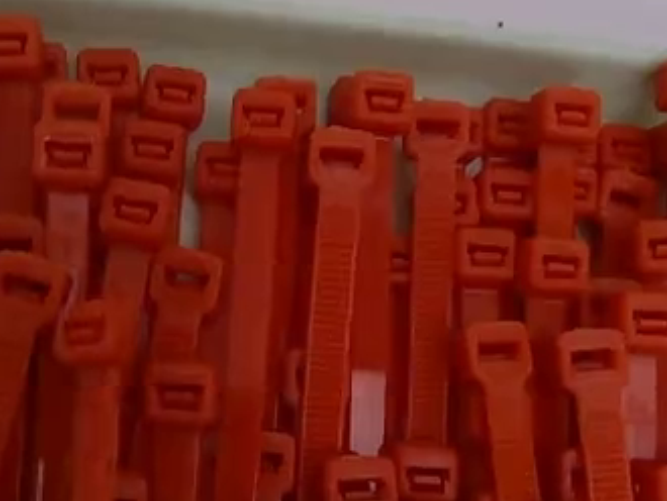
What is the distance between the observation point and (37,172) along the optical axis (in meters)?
0.101

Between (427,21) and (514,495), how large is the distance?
2.82 inches

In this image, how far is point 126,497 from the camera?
0.308ft

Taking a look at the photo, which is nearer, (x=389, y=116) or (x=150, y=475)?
(x=150, y=475)

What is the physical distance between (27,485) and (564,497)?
0.233 feet

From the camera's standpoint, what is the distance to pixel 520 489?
0.106 metres

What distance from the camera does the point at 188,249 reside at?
107mm

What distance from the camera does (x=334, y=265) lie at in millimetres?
109

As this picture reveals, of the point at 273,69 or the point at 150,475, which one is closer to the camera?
the point at 150,475

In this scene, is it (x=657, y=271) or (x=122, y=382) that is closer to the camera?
(x=122, y=382)

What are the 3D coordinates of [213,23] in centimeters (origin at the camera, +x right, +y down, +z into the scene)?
(-1.8, -3.4, 11.9)

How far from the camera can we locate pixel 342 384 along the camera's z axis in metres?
0.106

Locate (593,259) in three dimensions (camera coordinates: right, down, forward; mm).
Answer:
(40, 2, 128)

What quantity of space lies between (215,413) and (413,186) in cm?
4.5

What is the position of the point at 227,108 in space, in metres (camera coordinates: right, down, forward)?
(-0.016, -0.021, 0.121)

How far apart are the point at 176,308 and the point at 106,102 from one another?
1.23 inches

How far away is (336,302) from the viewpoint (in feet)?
0.355

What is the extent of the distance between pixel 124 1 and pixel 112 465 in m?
0.067

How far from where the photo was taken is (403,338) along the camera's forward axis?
11.5 centimetres

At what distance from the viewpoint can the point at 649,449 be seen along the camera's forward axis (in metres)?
0.113
